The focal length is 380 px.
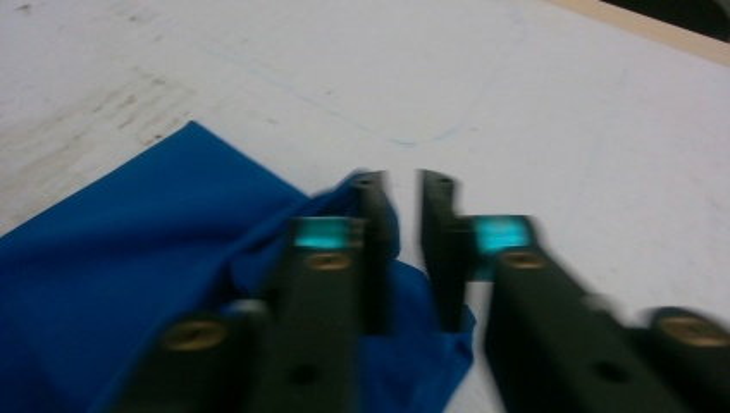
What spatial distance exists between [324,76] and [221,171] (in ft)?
0.30

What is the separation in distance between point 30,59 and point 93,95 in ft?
0.19

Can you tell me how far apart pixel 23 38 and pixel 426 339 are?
0.30 m

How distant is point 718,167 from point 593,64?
0.317 feet

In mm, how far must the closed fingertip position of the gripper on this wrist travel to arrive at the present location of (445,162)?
93

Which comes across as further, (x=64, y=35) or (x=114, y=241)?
(x=64, y=35)

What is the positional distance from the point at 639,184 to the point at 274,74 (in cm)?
21.2

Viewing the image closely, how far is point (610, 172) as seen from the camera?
196mm

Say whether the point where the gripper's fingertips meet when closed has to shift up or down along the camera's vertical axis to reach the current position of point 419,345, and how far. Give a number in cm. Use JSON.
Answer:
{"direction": "down", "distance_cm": 4.0}

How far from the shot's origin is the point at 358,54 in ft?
0.80

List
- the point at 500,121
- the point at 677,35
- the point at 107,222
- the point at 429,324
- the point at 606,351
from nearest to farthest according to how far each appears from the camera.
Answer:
the point at 606,351
the point at 429,324
the point at 107,222
the point at 500,121
the point at 677,35

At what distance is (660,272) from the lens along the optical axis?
0.17 meters

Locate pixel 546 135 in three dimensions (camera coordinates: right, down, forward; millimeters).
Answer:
(102, -40, 210)

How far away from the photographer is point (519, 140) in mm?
206

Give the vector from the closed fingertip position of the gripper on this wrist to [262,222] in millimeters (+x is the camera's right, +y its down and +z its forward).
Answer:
(-54, 1, 52)

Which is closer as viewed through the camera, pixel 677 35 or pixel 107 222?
pixel 107 222

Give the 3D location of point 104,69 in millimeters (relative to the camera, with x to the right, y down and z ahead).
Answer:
(-157, -82, 224)

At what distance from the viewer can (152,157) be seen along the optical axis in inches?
7.31

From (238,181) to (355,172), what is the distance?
2.22 inches

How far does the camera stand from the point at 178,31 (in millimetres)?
249

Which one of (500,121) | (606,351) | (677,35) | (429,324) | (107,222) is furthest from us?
(677,35)

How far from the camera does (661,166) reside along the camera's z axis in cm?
20.1

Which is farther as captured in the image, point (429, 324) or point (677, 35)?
point (677, 35)

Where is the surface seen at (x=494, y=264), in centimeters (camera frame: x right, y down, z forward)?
(2.6, 1.1, 7.3)

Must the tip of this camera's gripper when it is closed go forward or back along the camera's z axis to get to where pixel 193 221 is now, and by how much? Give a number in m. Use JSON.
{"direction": "forward", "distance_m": 0.050}

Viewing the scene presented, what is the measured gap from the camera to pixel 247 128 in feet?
0.66

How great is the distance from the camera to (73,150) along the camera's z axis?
18.8 centimetres
